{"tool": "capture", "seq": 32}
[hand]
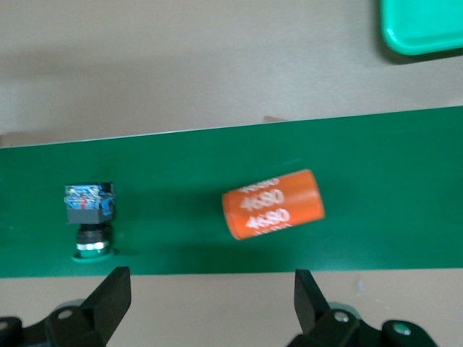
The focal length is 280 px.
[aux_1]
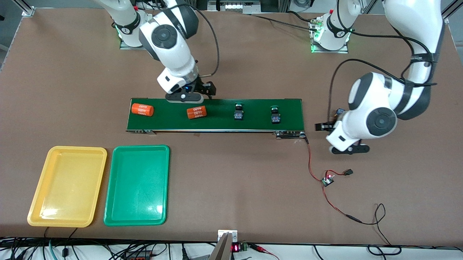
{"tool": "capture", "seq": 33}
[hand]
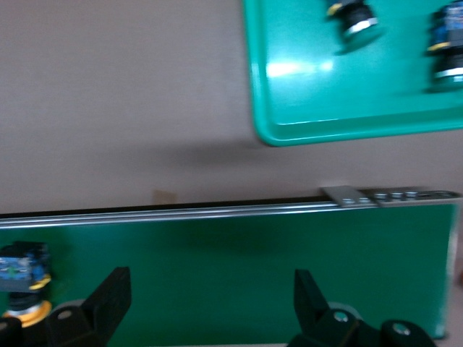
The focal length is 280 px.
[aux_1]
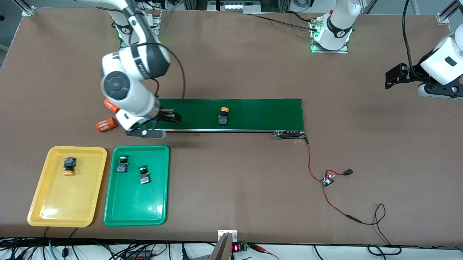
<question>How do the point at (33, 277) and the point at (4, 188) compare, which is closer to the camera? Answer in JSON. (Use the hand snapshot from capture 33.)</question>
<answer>{"estimate": "point at (33, 277)"}</answer>
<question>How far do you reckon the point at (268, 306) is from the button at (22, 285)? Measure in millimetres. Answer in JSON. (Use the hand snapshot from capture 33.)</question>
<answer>{"estimate_mm": 249}</answer>
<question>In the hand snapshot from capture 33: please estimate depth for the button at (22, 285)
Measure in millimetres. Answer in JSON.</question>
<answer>{"estimate_mm": 279}</answer>
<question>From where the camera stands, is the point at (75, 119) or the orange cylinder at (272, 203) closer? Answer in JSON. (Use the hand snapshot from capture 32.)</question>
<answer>{"estimate": "orange cylinder at (272, 203)"}</answer>
